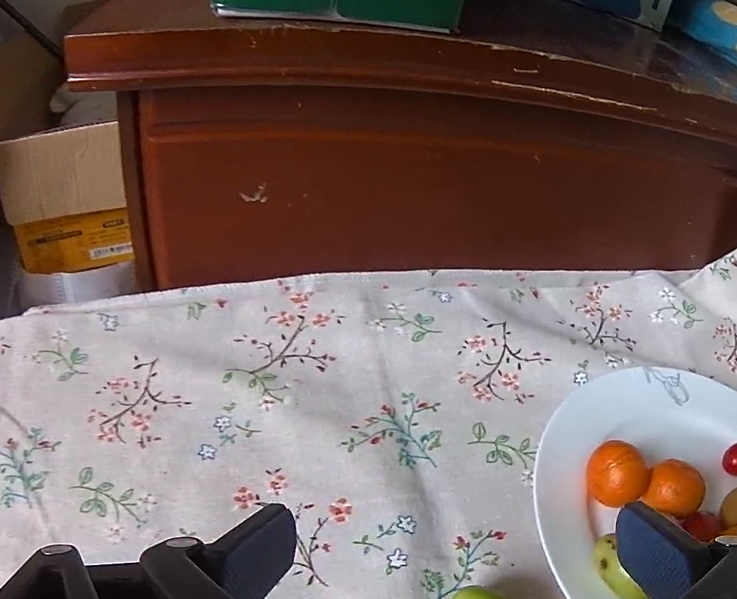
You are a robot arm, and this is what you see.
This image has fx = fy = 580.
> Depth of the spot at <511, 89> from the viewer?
approx. 27.0 centimeters
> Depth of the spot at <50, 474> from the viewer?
approx. 24.4 centimeters
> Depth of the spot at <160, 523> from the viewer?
approx. 23.4 centimeters
